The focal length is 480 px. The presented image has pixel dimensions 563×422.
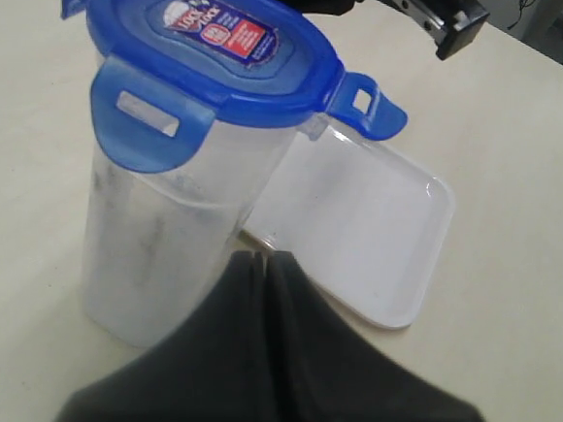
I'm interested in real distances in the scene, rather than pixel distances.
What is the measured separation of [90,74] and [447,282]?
33.7 centimetres

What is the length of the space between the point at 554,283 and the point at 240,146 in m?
0.38

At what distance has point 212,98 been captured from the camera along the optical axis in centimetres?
12.8

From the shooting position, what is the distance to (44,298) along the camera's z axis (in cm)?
26.5

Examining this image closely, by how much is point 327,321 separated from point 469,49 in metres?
0.74

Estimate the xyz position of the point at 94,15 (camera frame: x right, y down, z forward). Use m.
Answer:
(-0.054, -0.056, 0.134)

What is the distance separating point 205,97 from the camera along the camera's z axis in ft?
0.42

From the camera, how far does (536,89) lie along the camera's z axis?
2.297 ft

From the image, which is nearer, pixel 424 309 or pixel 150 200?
pixel 150 200

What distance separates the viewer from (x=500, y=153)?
0.54 meters

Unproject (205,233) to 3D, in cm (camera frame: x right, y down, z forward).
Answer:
(-3.0, 0.9, 18.9)

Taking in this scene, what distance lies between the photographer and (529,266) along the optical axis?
0.43 metres

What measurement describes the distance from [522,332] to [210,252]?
0.921 ft

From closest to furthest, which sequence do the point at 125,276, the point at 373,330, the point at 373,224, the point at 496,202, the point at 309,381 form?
the point at 309,381 < the point at 125,276 < the point at 373,330 < the point at 373,224 < the point at 496,202

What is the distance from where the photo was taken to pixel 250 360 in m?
0.07

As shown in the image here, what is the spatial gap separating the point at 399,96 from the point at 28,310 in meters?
0.44

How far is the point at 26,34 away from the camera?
1.321 feet

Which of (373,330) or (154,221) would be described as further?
(373,330)

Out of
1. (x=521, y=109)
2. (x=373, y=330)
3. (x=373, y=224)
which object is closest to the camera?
(x=373, y=330)

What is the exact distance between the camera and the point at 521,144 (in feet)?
1.88

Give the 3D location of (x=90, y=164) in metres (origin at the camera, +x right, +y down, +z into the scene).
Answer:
(-0.135, -0.033, 0.336)

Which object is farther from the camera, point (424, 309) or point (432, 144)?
point (432, 144)

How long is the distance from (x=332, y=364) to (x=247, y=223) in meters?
0.28
